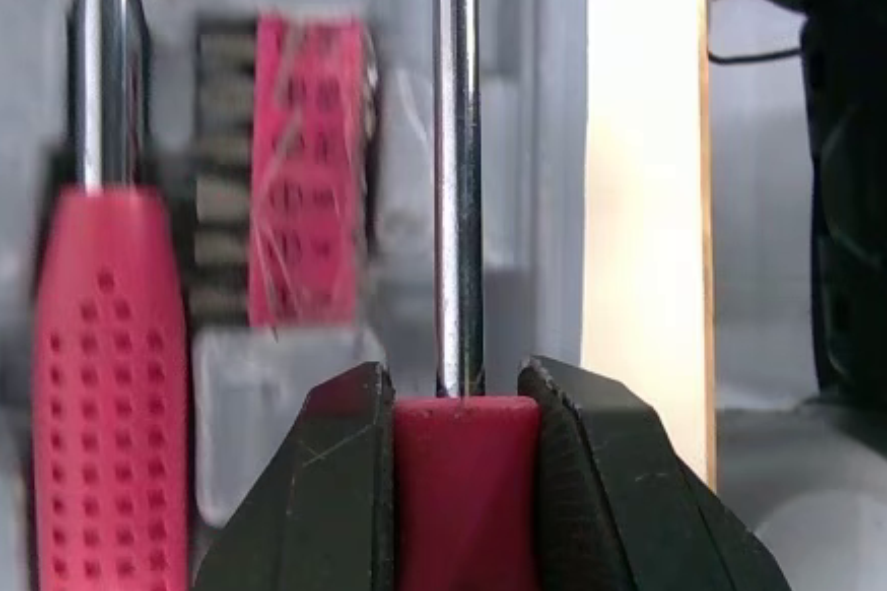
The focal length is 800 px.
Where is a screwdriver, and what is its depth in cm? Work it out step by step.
Location: (110, 358)
Endpoints: (35, 326), (183, 326)
Apparent span = 183 - 35 = 148 px
Actual span ≈ 2.1 cm
Distance from the camera = focal length * actual span / apparent span = 800 * 2.1 / 148 = 11.4 cm
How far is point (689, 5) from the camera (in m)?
0.154
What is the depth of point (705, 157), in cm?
15.6
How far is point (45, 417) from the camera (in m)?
0.115
